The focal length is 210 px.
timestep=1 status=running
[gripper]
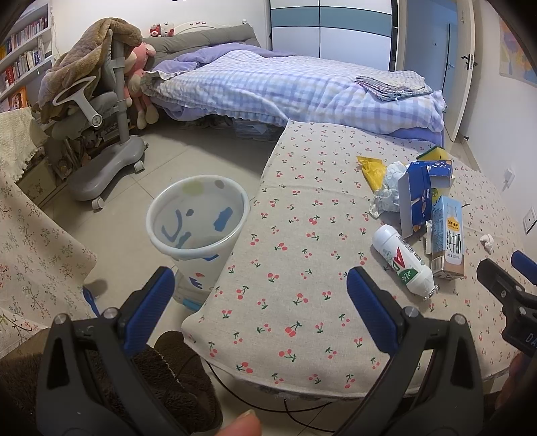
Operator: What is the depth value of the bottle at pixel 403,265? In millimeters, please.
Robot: approximately 197 millimetres
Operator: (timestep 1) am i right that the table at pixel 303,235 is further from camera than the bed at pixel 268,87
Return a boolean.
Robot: false
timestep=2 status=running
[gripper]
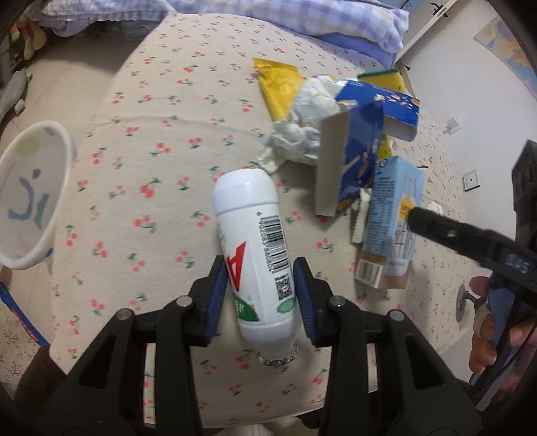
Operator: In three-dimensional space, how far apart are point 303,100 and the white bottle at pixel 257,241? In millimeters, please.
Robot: approximately 134 millimetres
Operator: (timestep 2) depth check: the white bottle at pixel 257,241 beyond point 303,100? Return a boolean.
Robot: false
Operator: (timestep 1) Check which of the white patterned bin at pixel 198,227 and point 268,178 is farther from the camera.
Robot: the white patterned bin at pixel 198,227
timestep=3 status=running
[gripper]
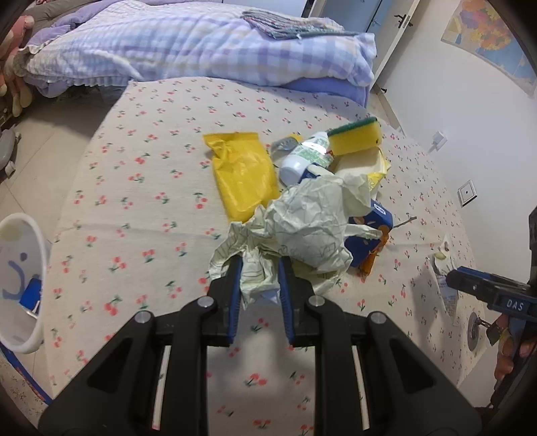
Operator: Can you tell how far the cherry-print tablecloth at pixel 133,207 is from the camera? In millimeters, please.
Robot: approximately 171 millimetres
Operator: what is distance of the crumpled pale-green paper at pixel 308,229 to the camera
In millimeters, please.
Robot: approximately 95 millimetres
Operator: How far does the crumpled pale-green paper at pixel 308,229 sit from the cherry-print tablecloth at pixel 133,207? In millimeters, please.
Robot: approximately 163 millimetres
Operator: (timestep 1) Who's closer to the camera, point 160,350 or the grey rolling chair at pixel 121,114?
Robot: point 160,350
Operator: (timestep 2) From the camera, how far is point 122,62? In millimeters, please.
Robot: approximately 193 millimetres
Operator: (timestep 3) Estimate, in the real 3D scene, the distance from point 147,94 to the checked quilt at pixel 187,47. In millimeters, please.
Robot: approximately 158 millimetres
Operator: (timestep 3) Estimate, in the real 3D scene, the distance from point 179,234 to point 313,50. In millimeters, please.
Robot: approximately 344 millimetres
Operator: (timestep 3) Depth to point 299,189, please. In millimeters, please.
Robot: approximately 104 millimetres
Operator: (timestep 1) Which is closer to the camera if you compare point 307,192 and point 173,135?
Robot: point 307,192
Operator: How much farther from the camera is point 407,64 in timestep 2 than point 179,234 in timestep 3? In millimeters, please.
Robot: 1102 millimetres
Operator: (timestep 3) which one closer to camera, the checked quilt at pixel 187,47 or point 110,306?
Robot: point 110,306
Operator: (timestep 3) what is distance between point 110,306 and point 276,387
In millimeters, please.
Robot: approximately 150 millimetres
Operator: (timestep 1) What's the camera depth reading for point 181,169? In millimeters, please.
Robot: approximately 969 millimetres
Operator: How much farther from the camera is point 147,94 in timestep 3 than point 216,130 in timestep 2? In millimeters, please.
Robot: 100 millimetres
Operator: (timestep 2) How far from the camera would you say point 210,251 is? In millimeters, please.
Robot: approximately 148 millimetres
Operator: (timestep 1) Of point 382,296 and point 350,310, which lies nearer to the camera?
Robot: point 382,296
